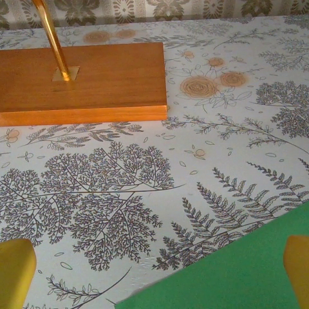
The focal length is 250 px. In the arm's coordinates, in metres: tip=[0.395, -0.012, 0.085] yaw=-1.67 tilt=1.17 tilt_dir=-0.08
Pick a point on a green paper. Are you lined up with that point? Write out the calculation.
Green paper: pixel (251, 263)
Where the gripper would land if lowered straight down: (163, 295)
Gap right in the image ~ 0.055 m
Gap up in the image ~ 0.016 m
Image right, in the arm's axes = (cos(yaw), sin(yaw)) = (cos(-1.67), sin(-1.67)) = (-0.099, -0.995)
Image up, in the arm's axes = (-sin(yaw), cos(yaw)) = (0.995, -0.099)
Move = gap right * image right + gap up * image up = 0.055 * (-0.099, -0.995) + 0.016 * (0.995, -0.099) = (0.010, -0.056) m
Target = tip + move = (0.395, -0.012) + (0.010, -0.056) = (0.405, -0.068) m
Length of the move = sqrt(0.010**2 + (-0.056)**2) = 0.057 m
Lined up (within 0.02 m)? 0.057 >= 0.02, so no
